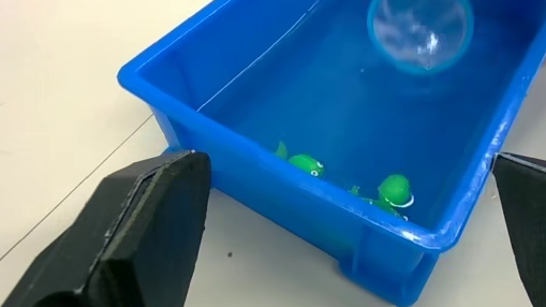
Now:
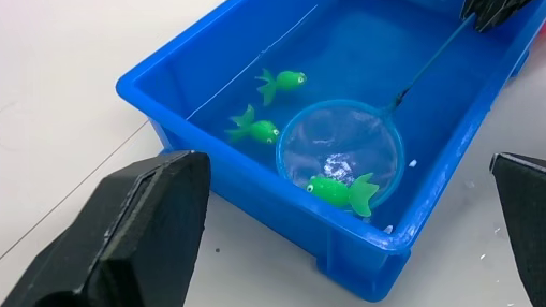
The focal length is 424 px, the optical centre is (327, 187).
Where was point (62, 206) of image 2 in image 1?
[60, 209]
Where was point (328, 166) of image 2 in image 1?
moved
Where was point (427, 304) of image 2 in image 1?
out of view
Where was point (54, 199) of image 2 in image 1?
[50, 201]
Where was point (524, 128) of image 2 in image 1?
out of view
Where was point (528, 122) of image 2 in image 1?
out of view
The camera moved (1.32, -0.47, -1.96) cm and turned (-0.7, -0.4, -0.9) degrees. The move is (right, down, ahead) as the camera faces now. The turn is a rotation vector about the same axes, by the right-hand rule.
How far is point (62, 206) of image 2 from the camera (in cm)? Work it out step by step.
Match in image 1: (60, 209)
Lens distortion: small
With the camera's turn undone = (60, 209) rotated by (0.7, 0.4, 0.9) degrees = (64, 200)
Disparity in y = 200 - 206 = -6 px, too small to triangulate
Estimated depth ~ 28.0 cm
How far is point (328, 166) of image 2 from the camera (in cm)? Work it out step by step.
Match in image 1: it moved, so can't triangulate
Estimated depth ~ 26.8 cm
